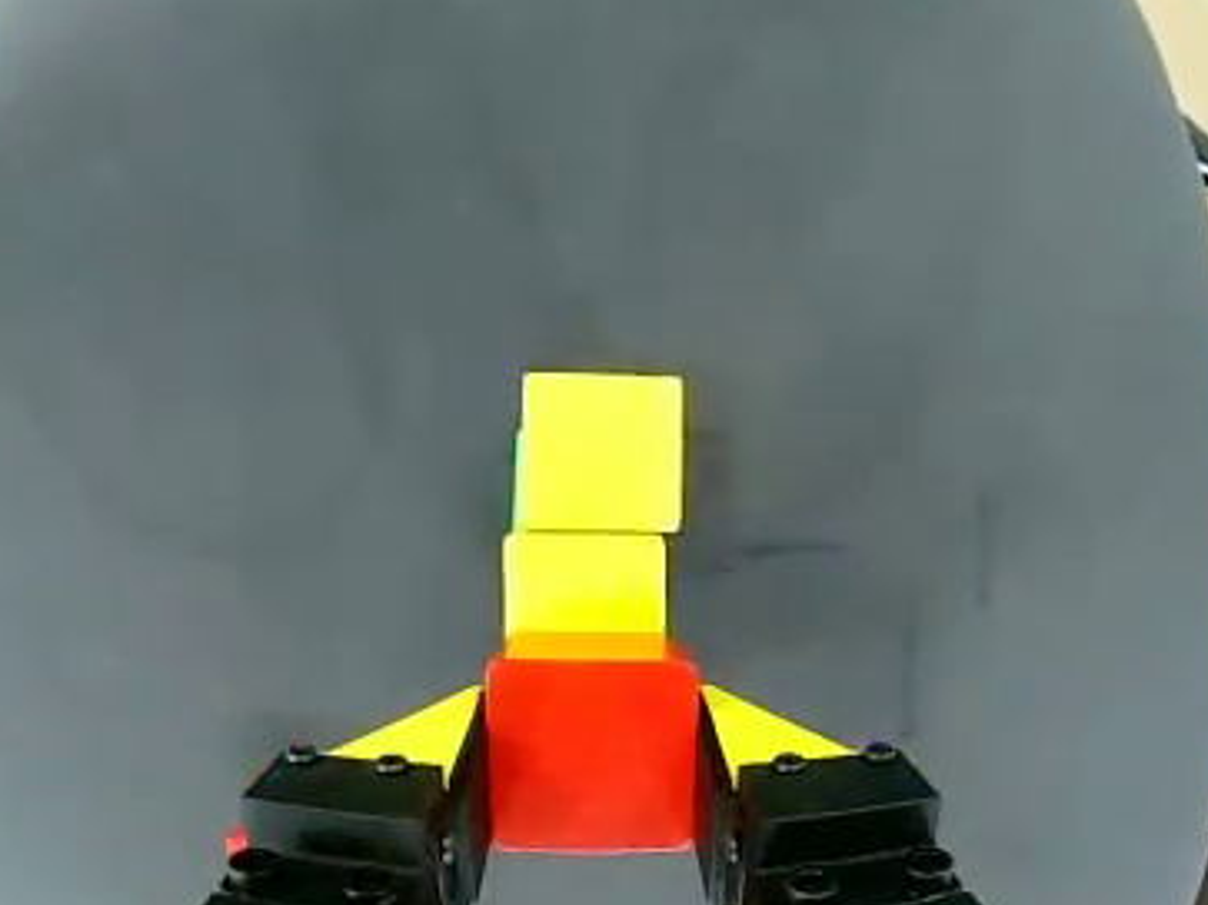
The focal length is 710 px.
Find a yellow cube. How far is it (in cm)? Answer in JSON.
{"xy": [600, 450], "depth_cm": 13.0}
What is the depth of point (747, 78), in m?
0.235
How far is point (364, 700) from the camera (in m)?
0.203
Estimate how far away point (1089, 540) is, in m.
0.225
